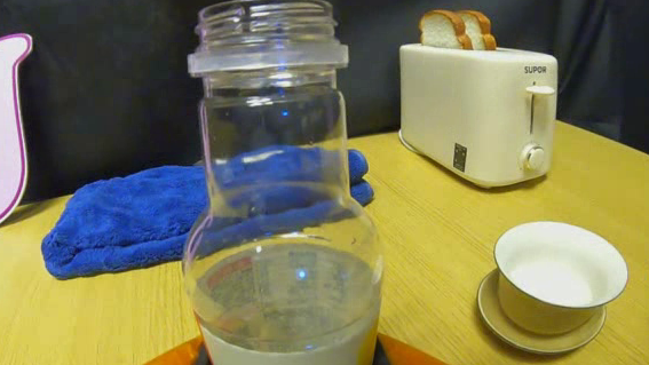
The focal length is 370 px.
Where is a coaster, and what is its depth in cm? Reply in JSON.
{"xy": [543, 343], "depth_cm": 15.4}
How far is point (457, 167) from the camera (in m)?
0.370
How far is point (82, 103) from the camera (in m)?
0.393
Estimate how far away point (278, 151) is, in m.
0.083
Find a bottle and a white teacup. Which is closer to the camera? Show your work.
Bottle: pixel (283, 258), depth ≈ 8.7 cm
White teacup: pixel (563, 269), depth ≈ 17.1 cm
Comparison: 8.7 < 17.1
Closer: bottle
